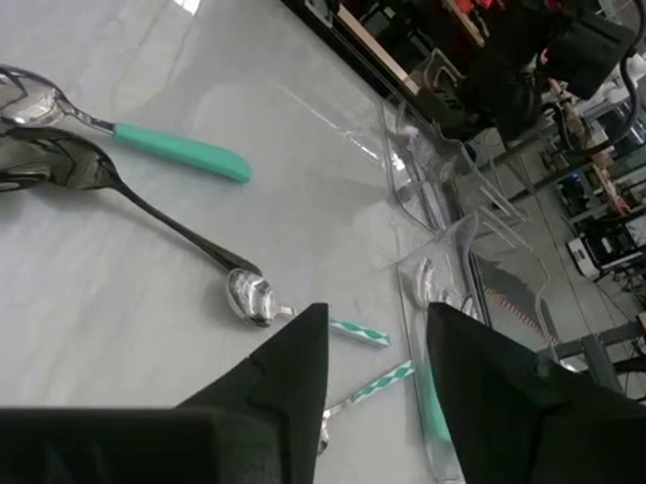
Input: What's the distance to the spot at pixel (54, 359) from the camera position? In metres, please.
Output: 0.203
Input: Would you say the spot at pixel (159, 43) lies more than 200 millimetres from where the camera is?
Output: yep
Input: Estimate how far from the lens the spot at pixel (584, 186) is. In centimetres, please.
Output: 465.1
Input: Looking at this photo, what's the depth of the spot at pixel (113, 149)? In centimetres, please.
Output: 27.9
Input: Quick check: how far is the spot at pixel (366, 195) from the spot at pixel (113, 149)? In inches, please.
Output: 11.2
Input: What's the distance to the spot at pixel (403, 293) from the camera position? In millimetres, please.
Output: 453
